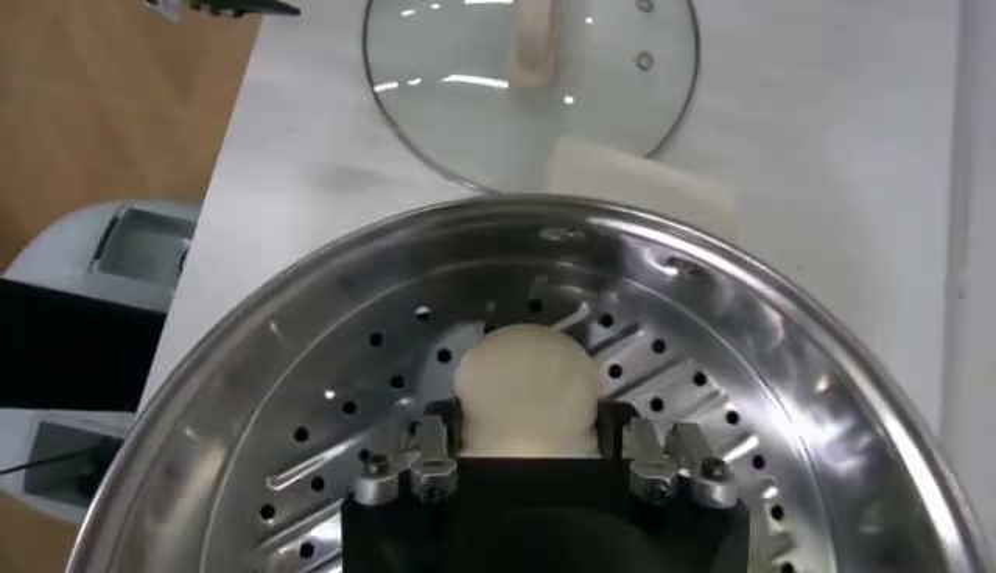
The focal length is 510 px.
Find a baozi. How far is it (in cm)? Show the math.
Pixel: (529, 393)
Endpoints: (455, 390), (599, 390)
Apparent span = 599 - 455 = 144 px
True span ≈ 6.4 cm
Distance = focal length * true span / apparent span = 510 * 6.4 / 144 = 22.7 cm
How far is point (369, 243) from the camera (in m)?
0.223
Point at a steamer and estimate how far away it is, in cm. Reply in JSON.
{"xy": [778, 374], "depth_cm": 20.5}
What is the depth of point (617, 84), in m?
0.425
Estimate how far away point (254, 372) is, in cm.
20.0
